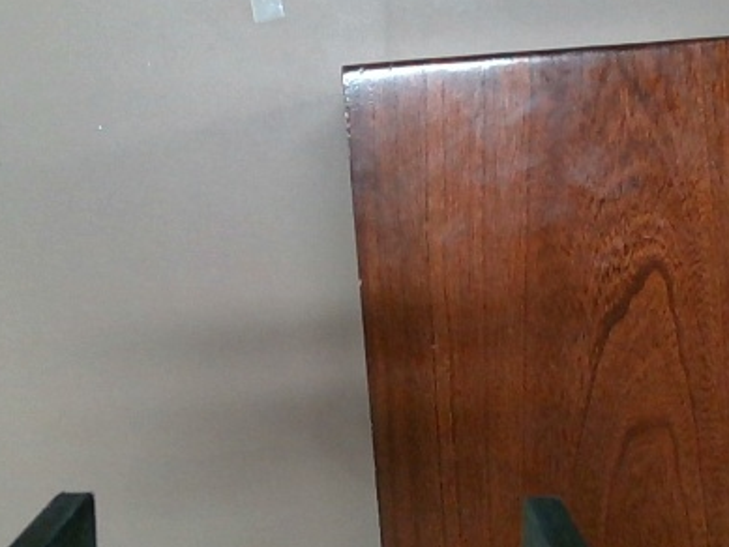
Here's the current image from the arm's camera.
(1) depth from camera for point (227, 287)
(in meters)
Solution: 0.600m
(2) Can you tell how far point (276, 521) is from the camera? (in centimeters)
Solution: 63.8cm
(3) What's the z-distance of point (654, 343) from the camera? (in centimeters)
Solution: 39.6cm
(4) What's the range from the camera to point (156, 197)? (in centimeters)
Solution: 58.6cm
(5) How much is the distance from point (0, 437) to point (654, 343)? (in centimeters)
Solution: 52.9cm
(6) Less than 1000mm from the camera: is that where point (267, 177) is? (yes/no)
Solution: yes
